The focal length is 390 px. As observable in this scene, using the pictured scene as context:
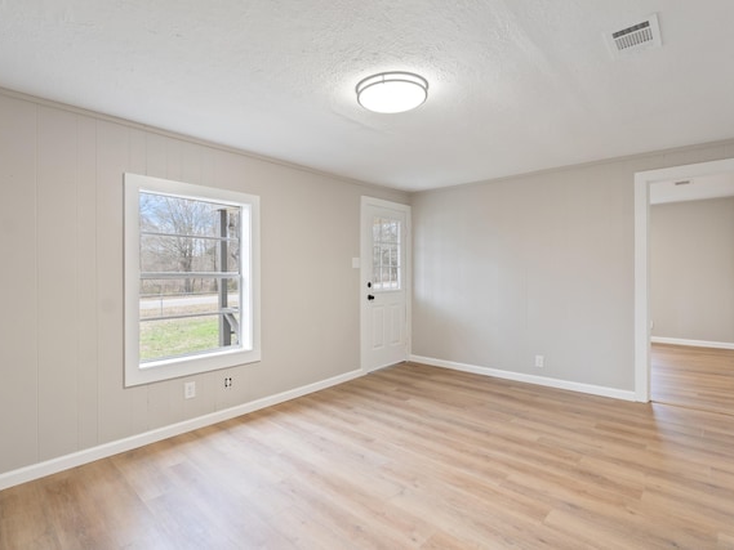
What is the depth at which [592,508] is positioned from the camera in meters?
2.09

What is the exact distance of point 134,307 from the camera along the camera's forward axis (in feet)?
9.73

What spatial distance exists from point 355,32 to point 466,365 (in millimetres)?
4202

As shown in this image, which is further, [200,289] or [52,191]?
[200,289]

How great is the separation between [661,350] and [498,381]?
11.5 ft

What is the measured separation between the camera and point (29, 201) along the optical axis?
8.34ft

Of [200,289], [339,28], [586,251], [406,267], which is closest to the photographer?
[339,28]

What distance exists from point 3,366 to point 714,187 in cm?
789

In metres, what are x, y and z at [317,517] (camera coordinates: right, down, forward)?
(-0.26, 1.29, 2.08)

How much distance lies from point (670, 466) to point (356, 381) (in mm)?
3002

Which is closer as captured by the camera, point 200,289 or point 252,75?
point 252,75

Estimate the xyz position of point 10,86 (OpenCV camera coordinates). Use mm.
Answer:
(-2162, -1145, 2414)

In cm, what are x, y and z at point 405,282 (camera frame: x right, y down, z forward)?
(56, 11, 560)

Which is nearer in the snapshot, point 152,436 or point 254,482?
point 254,482

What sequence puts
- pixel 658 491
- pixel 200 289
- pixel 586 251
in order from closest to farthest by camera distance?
1. pixel 658 491
2. pixel 200 289
3. pixel 586 251

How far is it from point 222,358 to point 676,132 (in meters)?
4.29

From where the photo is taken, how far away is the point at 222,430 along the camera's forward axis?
128 inches

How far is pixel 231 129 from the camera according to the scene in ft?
10.2

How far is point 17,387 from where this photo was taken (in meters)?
2.48

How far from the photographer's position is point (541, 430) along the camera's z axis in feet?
10.3

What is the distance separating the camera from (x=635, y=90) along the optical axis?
7.98 feet

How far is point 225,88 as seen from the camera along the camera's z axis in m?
2.42

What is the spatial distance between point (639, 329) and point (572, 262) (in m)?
0.92
